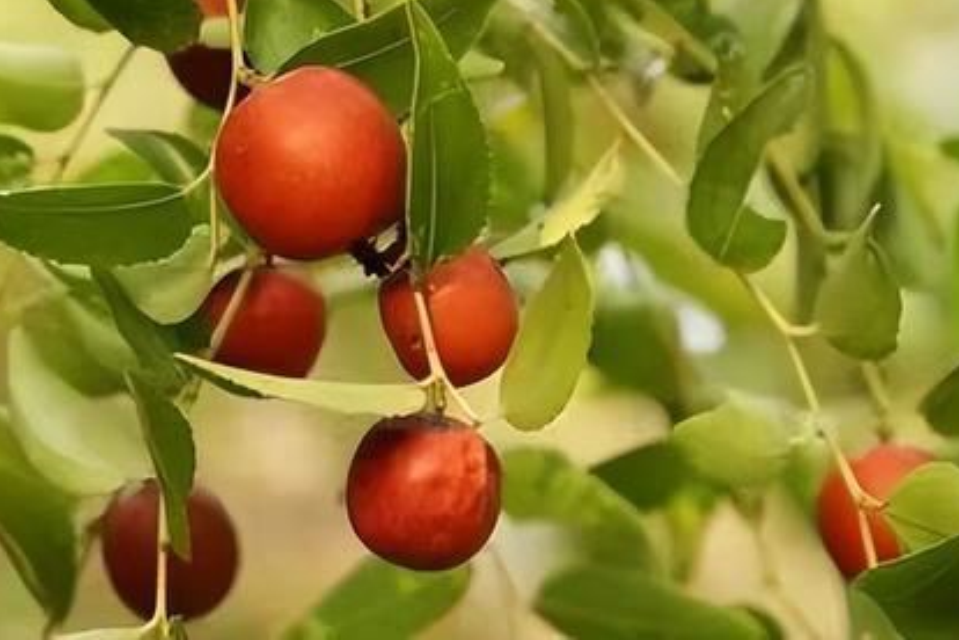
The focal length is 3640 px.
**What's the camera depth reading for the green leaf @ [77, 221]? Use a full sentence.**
The green leaf @ [77, 221] is at a depth of 19.1 inches.

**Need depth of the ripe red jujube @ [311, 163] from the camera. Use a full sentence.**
The range from the camera to the ripe red jujube @ [311, 163] is 17.8 inches.

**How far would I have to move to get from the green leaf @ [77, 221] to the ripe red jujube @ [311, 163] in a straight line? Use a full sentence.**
The segment joining the green leaf @ [77, 221] and the ripe red jujube @ [311, 163] has a length of 1.8 inches.

